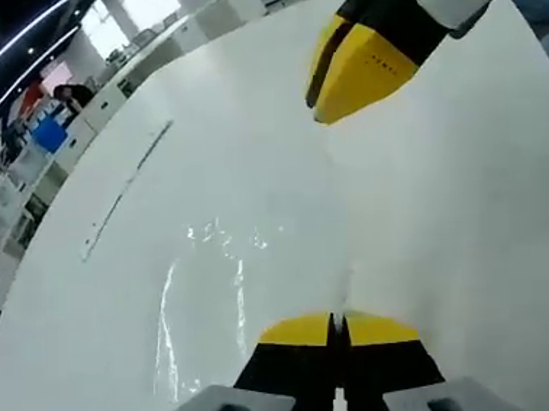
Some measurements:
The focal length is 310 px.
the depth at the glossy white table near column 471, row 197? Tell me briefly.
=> Approximately 16.6 centimeters.
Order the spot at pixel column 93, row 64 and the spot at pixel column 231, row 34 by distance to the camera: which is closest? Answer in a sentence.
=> The nearer one is the spot at pixel column 231, row 34.
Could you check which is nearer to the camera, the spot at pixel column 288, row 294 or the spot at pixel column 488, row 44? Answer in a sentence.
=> The spot at pixel column 288, row 294 is the nearer one.
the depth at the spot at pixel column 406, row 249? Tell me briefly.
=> 17.5 centimeters.
